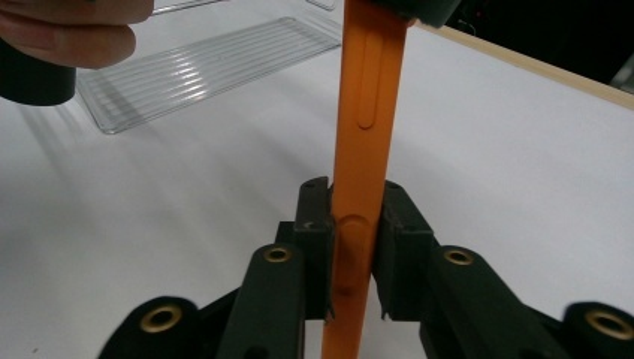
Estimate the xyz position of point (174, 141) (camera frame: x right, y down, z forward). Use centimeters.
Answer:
(-10.3, -2.7, 23.4)

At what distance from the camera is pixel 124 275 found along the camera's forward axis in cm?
16.2

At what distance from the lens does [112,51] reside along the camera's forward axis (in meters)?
0.122

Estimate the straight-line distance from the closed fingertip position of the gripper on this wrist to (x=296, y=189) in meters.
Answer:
0.097

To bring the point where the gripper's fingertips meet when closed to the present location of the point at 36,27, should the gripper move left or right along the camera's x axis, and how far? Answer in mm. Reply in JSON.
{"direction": "left", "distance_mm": 101}

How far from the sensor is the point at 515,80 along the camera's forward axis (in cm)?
32.1

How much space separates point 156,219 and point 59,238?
0.050 meters

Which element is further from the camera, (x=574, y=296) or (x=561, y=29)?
(x=561, y=29)

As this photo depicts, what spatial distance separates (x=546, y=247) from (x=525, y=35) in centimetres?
137.2

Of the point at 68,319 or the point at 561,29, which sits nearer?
the point at 68,319

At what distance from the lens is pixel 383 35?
0.202ft

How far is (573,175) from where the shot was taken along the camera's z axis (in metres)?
0.227

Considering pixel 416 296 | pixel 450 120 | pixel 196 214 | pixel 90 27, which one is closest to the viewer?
pixel 416 296

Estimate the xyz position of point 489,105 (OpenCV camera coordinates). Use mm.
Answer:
(153, -65, 287)

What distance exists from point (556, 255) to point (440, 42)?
0.278 meters

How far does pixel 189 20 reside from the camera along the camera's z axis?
38.3cm

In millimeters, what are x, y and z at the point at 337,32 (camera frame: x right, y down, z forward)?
(23, -170, 375)

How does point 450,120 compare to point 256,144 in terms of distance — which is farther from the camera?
point 450,120

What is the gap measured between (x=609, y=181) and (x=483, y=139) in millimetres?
85

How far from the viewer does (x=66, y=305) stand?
150 millimetres

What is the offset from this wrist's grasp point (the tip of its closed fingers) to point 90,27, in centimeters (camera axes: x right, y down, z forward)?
(-9.0, -6.1, 0.3)

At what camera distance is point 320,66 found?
0.322 metres

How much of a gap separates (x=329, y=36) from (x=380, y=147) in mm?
335

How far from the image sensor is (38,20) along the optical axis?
10.7 cm

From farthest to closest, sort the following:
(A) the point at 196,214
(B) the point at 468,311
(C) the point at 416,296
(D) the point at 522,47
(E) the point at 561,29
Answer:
1. (D) the point at 522,47
2. (E) the point at 561,29
3. (A) the point at 196,214
4. (C) the point at 416,296
5. (B) the point at 468,311

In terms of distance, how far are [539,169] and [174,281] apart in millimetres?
246

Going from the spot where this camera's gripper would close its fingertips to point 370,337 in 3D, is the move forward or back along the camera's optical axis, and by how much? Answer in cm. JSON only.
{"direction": "forward", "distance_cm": 3.5}
